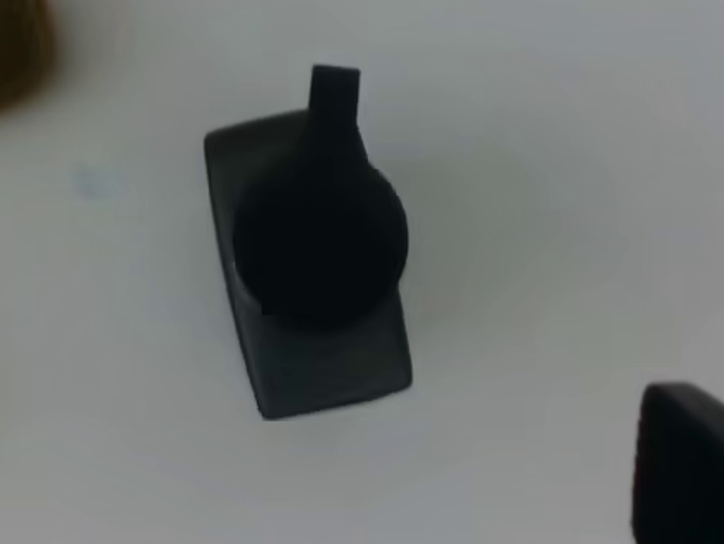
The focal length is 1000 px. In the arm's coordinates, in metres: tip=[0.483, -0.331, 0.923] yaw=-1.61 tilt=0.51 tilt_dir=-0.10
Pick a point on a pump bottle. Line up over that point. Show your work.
Pump bottle: pixel (304, 266)
Going straight down, the gripper lands at: (268, 387)
Offset right in the image ≈ 0.006 m
Offset up in the image ≈ 0.024 m
Image right, in the arm's axes = (cos(yaw), sin(yaw)) = (cos(-1.61), sin(-1.61)) = (-0.039, -0.999)
Image up, in the arm's axes = (-sin(yaw), cos(yaw)) = (0.999, -0.039)
Move = offset right * image right + offset up * image up = 0.006 * (-0.039, -0.999) + 0.024 * (0.999, -0.039) = (0.024, -0.007) m
Goal = tip + move = (0.483, -0.331) + (0.024, -0.007) = (0.507, -0.338) m
Length of the move = sqrt(0.024^2 + (-0.007)^2) = 0.025 m
Lined up before moving (within 0.02 m)? 0.025 >= 0.02, so no
